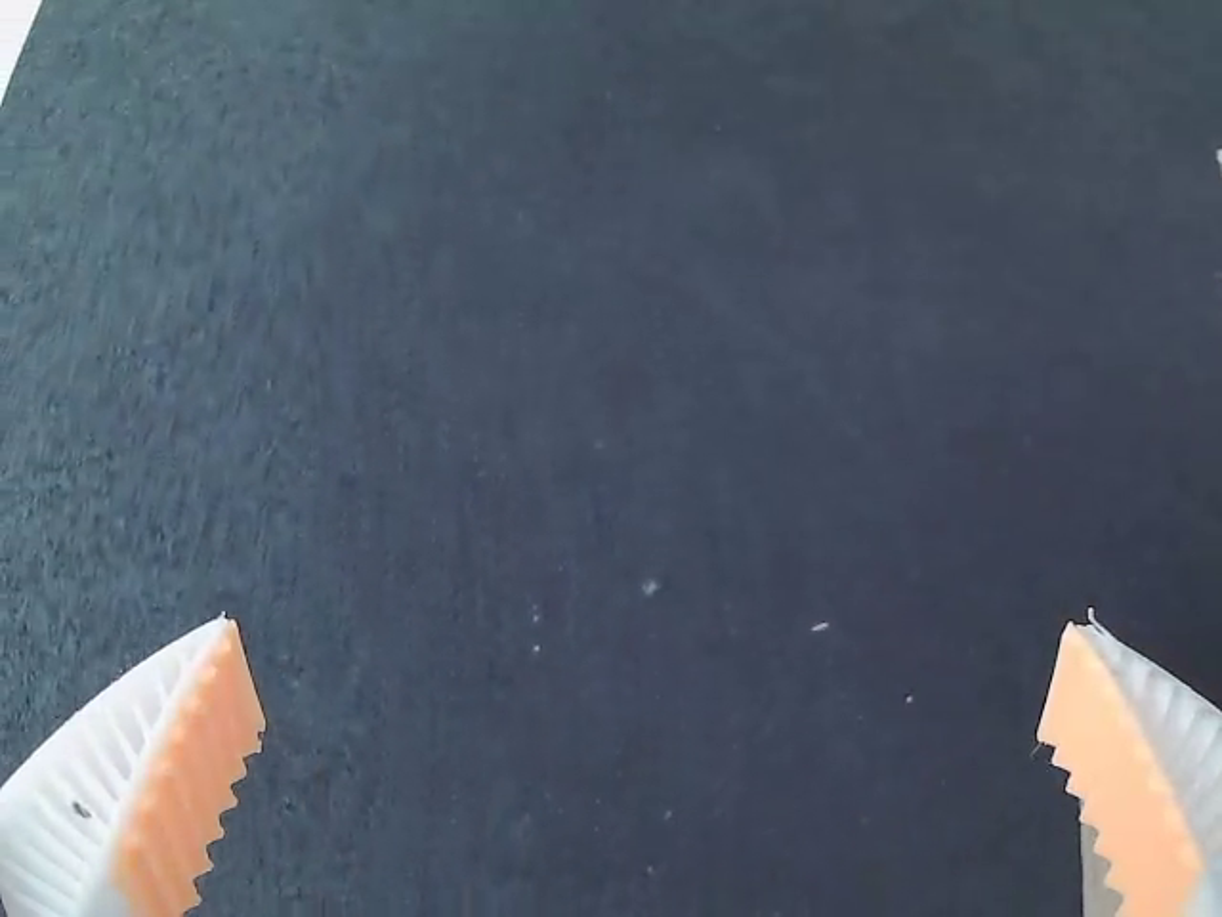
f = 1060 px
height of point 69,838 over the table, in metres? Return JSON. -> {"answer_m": 0.203}
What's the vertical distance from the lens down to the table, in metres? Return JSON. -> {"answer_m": 0.293}
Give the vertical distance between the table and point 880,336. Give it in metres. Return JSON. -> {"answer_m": 0.000}
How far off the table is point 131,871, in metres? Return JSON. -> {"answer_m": 0.200}
